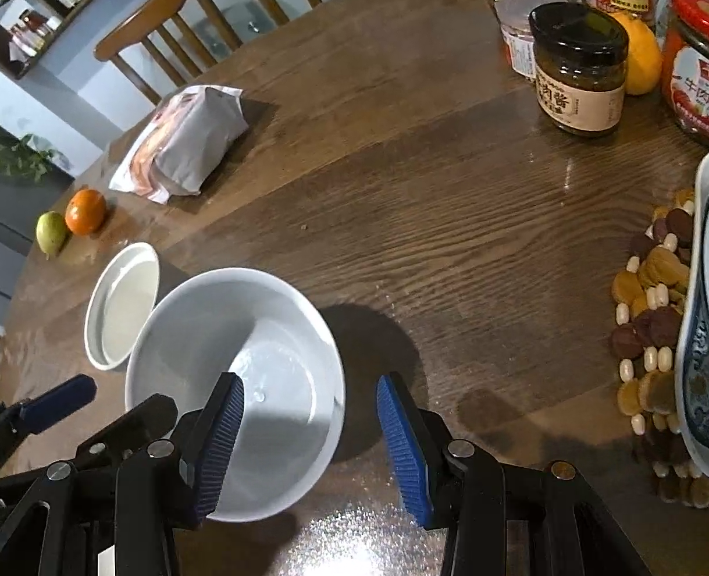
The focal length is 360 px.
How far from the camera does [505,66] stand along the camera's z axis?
0.222 metres

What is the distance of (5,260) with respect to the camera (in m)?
0.881

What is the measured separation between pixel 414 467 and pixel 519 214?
150 mm

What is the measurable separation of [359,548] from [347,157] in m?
0.241

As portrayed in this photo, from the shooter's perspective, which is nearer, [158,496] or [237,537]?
[158,496]

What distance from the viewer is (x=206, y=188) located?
29.6 centimetres

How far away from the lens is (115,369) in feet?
0.548

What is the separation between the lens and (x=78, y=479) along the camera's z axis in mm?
59

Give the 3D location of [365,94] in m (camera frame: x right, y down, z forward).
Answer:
(0.013, -0.158, 0.264)

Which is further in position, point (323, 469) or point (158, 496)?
point (323, 469)

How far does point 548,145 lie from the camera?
0.611 ft

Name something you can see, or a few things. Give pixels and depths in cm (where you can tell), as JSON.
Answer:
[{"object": "beaded trivet", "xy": [652, 356]}, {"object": "straight-walled bowl", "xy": [120, 306], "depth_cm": 21.3}]

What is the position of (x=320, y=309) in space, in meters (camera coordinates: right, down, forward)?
(-0.019, 0.012, 0.204)

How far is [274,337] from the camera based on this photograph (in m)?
0.189

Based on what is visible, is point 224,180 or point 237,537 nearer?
point 237,537

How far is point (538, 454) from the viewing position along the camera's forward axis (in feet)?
0.437

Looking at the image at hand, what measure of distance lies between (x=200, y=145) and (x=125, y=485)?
0.278m

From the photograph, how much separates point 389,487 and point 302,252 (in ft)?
0.481
